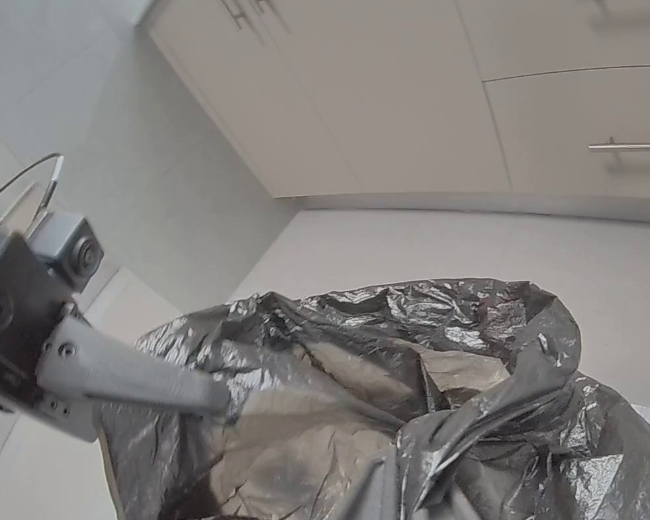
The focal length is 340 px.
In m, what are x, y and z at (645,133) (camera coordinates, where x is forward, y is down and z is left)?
(0.331, -0.186, -0.435)

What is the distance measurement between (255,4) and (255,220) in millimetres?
664

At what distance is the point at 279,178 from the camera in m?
1.031

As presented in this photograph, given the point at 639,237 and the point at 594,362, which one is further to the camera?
the point at 639,237

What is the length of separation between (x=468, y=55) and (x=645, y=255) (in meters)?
0.458

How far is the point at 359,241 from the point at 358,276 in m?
0.132

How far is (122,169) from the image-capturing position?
84.4 centimetres

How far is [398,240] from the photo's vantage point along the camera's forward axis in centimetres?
83.6

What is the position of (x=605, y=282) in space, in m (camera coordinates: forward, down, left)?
(0.457, 0.036, -0.469)

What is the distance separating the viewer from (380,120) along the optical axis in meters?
0.637

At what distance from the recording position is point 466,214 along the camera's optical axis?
0.761m

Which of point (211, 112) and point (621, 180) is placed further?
point (211, 112)

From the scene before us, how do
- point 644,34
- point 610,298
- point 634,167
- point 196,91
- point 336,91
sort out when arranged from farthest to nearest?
1. point 196,91
2. point 336,91
3. point 610,298
4. point 634,167
5. point 644,34

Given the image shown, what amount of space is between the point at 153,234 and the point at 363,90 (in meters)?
0.669

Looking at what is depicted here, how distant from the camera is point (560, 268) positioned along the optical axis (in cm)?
52.6

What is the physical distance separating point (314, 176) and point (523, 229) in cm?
54.8

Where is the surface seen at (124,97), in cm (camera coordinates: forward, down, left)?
(81.4, -41.8, 53.9)

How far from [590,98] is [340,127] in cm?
48.9

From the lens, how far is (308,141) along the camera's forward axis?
0.818m

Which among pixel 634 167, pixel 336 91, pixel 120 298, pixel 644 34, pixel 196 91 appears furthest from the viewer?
pixel 120 298

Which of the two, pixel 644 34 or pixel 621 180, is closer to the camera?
pixel 644 34

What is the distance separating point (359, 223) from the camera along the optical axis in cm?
98.3

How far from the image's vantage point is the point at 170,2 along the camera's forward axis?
26.82 inches
